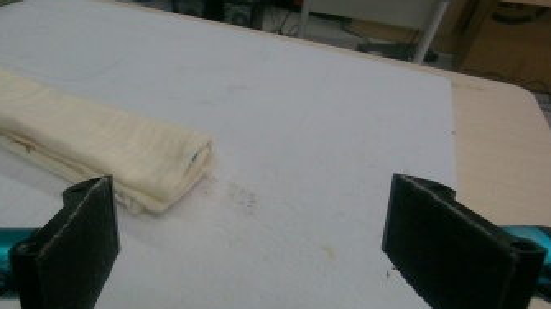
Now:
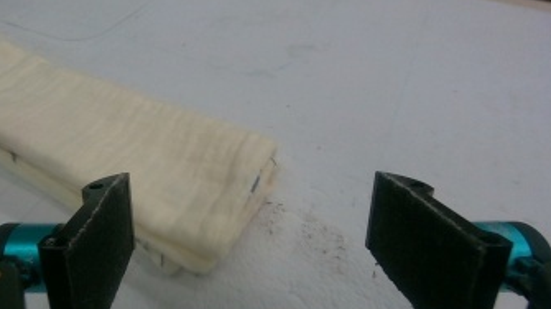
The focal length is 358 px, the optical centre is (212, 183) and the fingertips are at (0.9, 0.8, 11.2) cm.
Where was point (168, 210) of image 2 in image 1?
[138, 172]
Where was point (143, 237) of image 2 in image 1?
[119, 188]
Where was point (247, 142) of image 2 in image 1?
[191, 135]
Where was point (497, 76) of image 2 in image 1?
[371, 106]
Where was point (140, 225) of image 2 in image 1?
[117, 181]
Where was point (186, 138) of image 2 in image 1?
[152, 134]
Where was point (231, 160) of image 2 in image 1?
[180, 146]
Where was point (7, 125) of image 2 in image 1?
[31, 122]
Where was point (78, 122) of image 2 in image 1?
[79, 124]
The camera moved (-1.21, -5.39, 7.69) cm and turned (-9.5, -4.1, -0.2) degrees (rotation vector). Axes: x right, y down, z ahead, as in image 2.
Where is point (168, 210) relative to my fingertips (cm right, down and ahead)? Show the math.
In image 1: (138, 172)
Lens distortion: small
Corrected for the turn = (138, 172) rotated by (9.5, 4.1, 0.2) degrees = (163, 112)
Disparity in y = 112 - 210 = -98 px
Pixels from centre = 112 - 183 = -71 px
Depth = (focal length · move down - pixels from centre · move ahead) / disparity = (358 · (-5.39) - (-71) · 7.69) / (-98) = (-1929.62 - (-545.99)) / (-98) = -1383.63 / (-98) = 14.1 cm
Right of the camera = (x - centre x) · depth / focal length = (168 - 212) · 14.1 / 358 = -1.7 cm
Down from the camera = (y - centre y) · depth / focal length = (210 - 183) · 14.1 / 358 = 1.1 cm
From the fingertips = (right, down, depth) - fingertips = (-1.7, 1.1, 14.1) - (0.9, 0.8, 11.2) = (-2.6, 0.3, 2.9) cm
Is that point where the fingertips would close? no
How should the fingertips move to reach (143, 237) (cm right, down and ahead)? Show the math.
In image 1: (119, 188)
Lens distortion: small
Corrected for the turn = (119, 188) rotated by (9.5, 4.1, 0.2) degrees = (145, 128)
Disparity in y = 128 - 237 = -109 px
Pixels from centre = 128 - 183 = -55 px
Depth = (focal length · move down - pixels from centre · move ahead) / disparity = (358 · (-5.39) - (-55) · 7.69) / (-109) = (-1929.62 - (-422.95)) / (-109) = -1506.67 / (-109) = 13.8 cm
Right of the camera = (x - centre x) · depth / focal length = (143 - 212) · 13.8 / 358 = -2.7 cm
Down from the camera = (y - centre y) · depth / focal length = (237 - 183) · 13.8 / 358 = 2.1 cm
From the fingertips = (right, down, depth) - fingertips = (-2.7, 2.1, 13.8) - (0.9, 0.8, 11.2) = (-3.6, 1.3, 2.6) cm
Is that point where the fingertips would close? no
